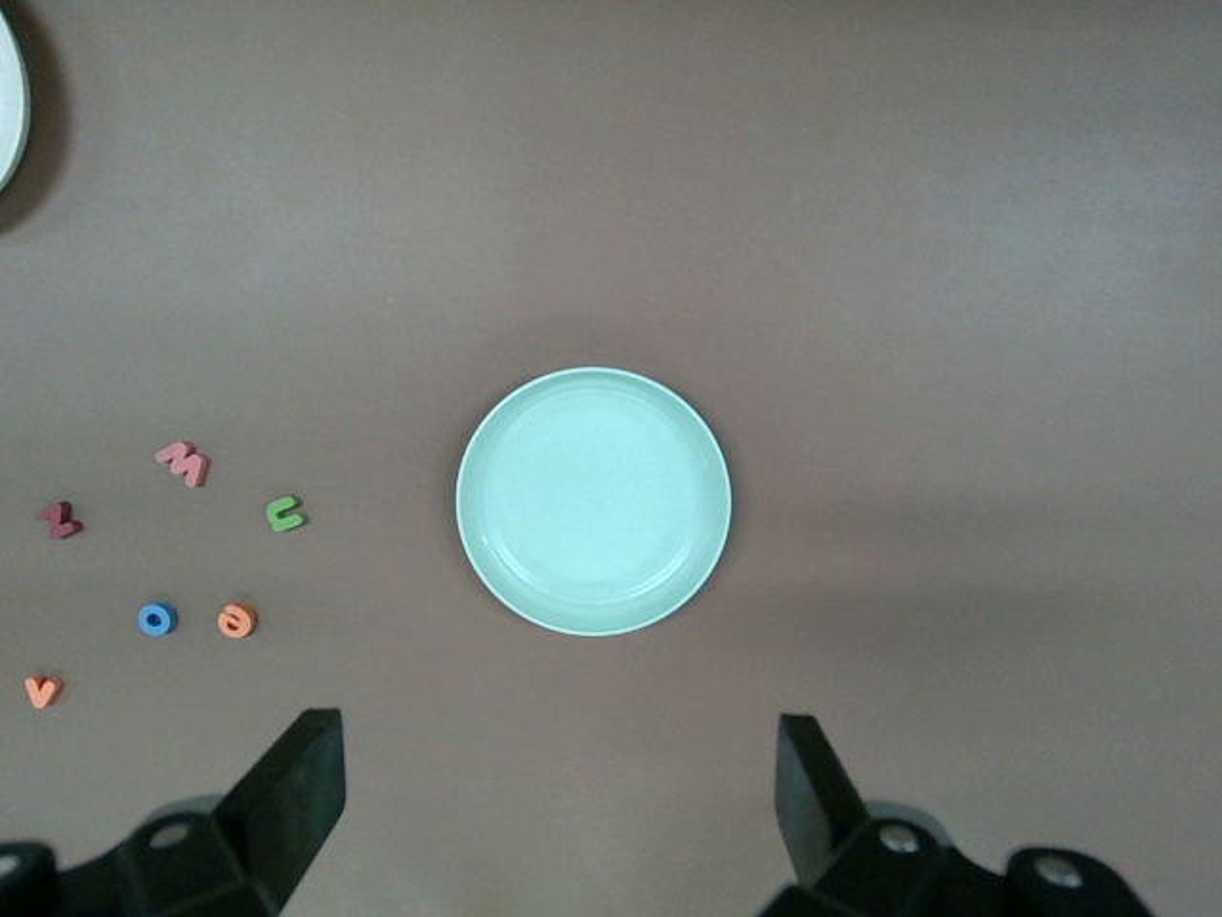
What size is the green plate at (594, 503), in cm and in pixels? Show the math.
Physical span ≈ 20.1 cm
Edge pixels: (455, 502), (732, 502)
Span in pixels = 732 - 455 = 277 px
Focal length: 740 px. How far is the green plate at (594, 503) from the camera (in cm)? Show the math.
Distance = focal length * physical span / span in pixels = 740 * 20.1 / 277 = 53.7 cm
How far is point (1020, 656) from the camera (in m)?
0.580
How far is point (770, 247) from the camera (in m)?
0.528
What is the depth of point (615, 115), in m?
0.514
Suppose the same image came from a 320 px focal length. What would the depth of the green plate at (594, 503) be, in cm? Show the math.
Distance = focal length * physical span / span in pixels = 320 * 20.1 / 277 = 23.2 cm
